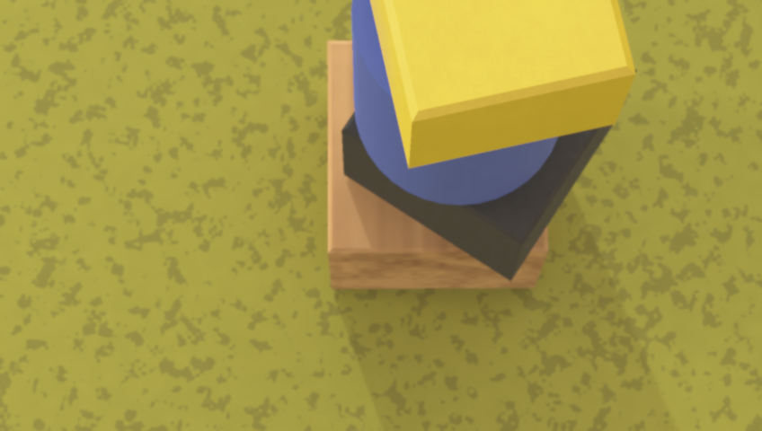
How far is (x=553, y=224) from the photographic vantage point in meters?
0.579

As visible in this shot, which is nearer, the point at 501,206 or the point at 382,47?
the point at 382,47

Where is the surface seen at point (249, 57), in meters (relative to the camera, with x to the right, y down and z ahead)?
(-0.031, -0.037, 0.587)

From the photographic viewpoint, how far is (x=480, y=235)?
50.3cm

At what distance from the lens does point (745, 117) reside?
0.584 meters

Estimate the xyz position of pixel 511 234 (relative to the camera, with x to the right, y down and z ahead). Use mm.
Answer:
(26, 4, 487)

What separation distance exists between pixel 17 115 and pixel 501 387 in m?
0.131

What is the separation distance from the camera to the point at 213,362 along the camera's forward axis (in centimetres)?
57.2

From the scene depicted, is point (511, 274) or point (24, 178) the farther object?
point (24, 178)

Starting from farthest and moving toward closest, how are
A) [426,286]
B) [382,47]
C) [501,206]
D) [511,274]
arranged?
1. [426,286]
2. [511,274]
3. [501,206]
4. [382,47]

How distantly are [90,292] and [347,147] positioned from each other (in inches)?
3.90

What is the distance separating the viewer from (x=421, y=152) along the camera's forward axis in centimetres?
41.1

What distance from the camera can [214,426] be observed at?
569mm

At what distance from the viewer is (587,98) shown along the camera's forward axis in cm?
39.9

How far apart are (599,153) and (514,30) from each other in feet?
0.642

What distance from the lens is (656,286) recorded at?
57.6 cm

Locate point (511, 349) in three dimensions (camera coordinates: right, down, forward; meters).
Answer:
(0.030, 0.031, 0.573)

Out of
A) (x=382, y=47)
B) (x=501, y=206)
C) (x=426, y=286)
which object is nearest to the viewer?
(x=382, y=47)

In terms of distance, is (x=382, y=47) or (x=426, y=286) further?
(x=426, y=286)

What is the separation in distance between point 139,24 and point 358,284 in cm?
8.3

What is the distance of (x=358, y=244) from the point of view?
530 millimetres

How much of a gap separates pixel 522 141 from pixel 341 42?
12.6 centimetres

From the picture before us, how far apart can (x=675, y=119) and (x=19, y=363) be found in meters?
0.164
